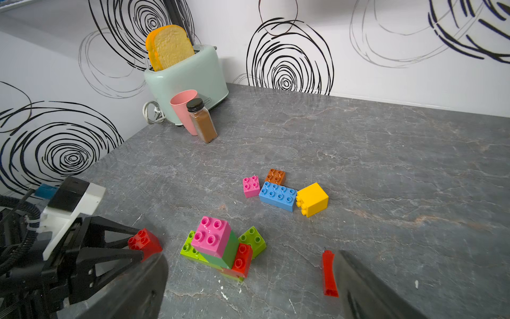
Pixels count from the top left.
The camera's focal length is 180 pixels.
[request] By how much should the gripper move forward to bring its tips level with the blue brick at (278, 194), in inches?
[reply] 7.6in
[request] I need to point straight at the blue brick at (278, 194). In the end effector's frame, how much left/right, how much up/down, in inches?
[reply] right 1.9in, then down 4.1in
